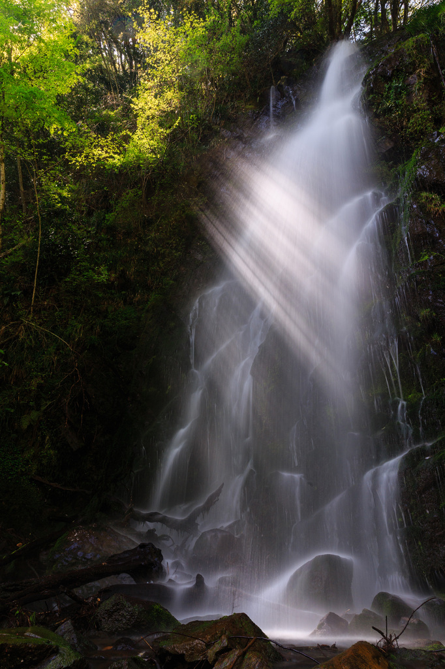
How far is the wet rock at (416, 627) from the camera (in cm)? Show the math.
Endpoints: (398, 628), (429, 629)
Real span: about 36.7 cm
Span in the image = sqrt((429 - 398)^2 + (629 - 628)^2) = 31 px
Focal length: about 380 px
Distance = focal length * real span / span in the image = 380 * 36.7 / 31 = 449.9 cm
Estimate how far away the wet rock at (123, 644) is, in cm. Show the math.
Endpoints: (113, 646), (136, 644)
Real span: about 24.3 cm
Span in the image = sqrt((136 - 113)^2 + (646 - 644)^2) = 23 px
Distance = focal length * real span / span in the image = 380 * 24.3 / 23 = 401.5 cm
